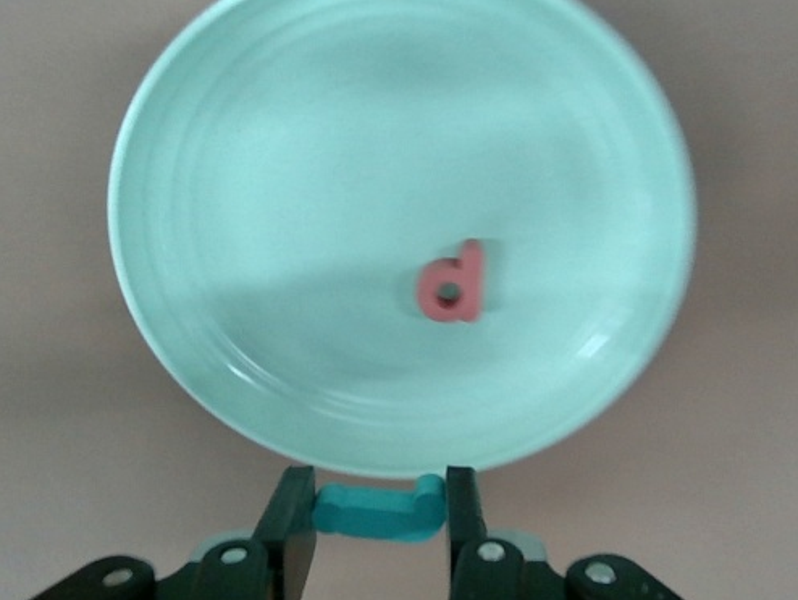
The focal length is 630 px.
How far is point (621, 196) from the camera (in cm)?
22.0
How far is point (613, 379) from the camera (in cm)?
23.9
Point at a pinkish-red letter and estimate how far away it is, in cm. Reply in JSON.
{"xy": [454, 282], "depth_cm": 23.8}
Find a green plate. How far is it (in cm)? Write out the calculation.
Location: (218, 114)
Endpoints: (108, 233), (693, 191)
Apparent span = √((693 − 108)² + (233 − 191)²) = 587 px
Actual span ≈ 19.3 cm
Distance = focal length × actual span / apparent span = 630 × 19.3 / 587 = 20.7 cm
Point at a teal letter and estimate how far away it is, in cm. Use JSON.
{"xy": [373, 508], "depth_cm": 14.6}
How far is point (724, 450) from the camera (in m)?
0.288
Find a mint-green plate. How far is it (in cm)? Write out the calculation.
Location: (252, 160)
Endpoints: (110, 238), (691, 185)
Apparent span = √((691 − 110)² + (238 − 185)²) = 583 px
Actual span ≈ 19.1 cm
Distance = focal length × actual span / apparent span = 630 × 19.1 / 583 = 20.6 cm
